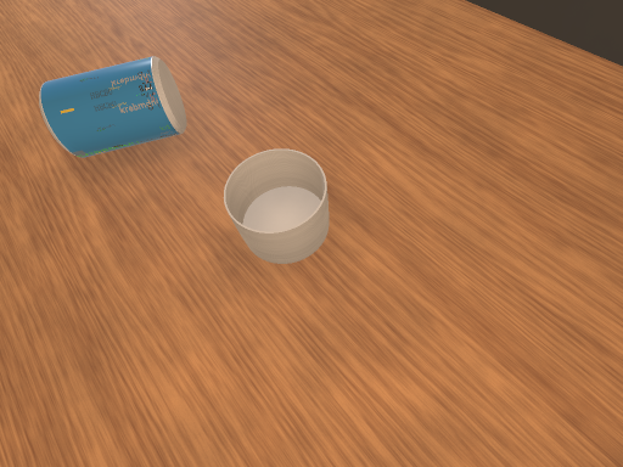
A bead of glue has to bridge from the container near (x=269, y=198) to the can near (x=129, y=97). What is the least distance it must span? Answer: 10.7 cm
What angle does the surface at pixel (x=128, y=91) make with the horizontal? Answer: 37°
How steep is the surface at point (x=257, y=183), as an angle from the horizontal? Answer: 89°
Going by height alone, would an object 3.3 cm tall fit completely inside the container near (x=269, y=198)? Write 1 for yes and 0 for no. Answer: 1
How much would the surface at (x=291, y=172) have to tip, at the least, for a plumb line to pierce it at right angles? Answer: 89°
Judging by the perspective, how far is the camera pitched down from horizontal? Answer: 60°
